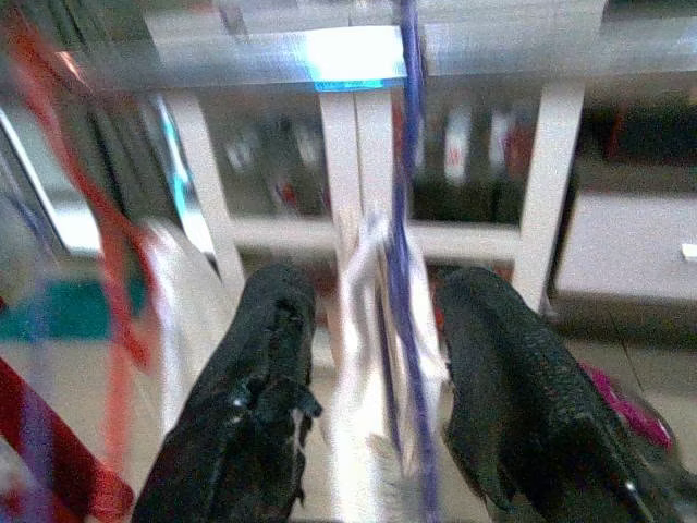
<question>depth of the spot at x=492, y=343
Use cm.</question>
<answer>7.4 cm</answer>
<question>Report the depth value at the spot at x=219, y=357. Use cm.</question>
<answer>7.0 cm</answer>
<question>How far into the scene is the spot at x=120, y=172, counting from the camera? Use cm.</question>
<answer>118.3 cm</answer>
<question>What depth does the camera see the spot at x=334, y=130 at? Use cm.</question>
<answer>75.9 cm</answer>
<question>Compute the norm of the vector from the spot at x=353, y=171 to the spot at x=120, y=172. Use cm.</question>
<answer>74.4 cm</answer>
<question>Estimate the distance that separates the spot at x=548, y=348 and the spot at x=219, y=357. Use cm.</question>
<answer>5.1 cm</answer>
<question>What depth would a depth sensor at the camera report for the spot at x=353, y=171? Use cm.</question>
<answer>78.5 cm</answer>
<question>The spot at x=334, y=130 from the spot at x=543, y=112, distance? Use cm.</question>
<answer>33.4 cm</answer>
